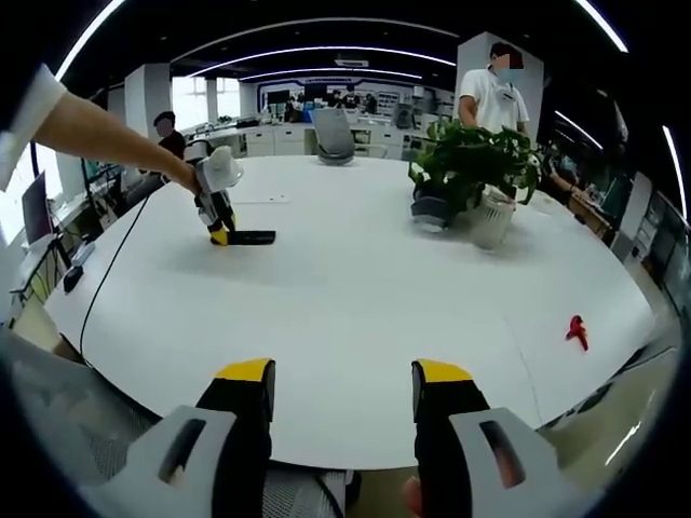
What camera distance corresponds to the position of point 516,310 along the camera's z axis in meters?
0.320

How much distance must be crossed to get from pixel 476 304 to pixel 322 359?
266 millimetres

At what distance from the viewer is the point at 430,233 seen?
1.658 ft

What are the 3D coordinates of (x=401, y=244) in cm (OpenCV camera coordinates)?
(11.9, -3.0, 46.5)

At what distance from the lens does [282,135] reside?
233.2cm

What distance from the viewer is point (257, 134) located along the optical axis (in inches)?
91.87

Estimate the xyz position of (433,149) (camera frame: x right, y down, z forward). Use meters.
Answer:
(0.235, -0.288, 0.518)

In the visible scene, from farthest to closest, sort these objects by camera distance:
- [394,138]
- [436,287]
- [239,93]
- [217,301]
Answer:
1. [239,93]
2. [394,138]
3. [436,287]
4. [217,301]

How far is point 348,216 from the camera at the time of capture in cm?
55.1

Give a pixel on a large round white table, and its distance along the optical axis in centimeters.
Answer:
[356,313], 32.1 centimeters

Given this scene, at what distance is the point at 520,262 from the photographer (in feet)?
1.416

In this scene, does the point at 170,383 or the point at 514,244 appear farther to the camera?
the point at 514,244

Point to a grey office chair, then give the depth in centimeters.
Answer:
(334, 133), 148.4 centimeters

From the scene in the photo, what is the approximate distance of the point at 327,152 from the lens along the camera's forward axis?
931 millimetres

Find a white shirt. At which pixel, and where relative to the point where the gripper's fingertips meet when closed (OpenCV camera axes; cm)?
(495, 97), offset (80.2, -92.6, 66.1)

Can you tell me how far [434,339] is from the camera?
11.22 inches

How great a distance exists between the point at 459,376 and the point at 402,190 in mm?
703

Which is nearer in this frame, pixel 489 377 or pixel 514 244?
pixel 489 377

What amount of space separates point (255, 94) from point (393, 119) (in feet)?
14.757

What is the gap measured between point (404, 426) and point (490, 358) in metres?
0.160

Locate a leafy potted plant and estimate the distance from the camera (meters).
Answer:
(475,162), 0.438 meters

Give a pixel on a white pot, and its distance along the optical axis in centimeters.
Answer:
[489, 225], 43.2 centimeters
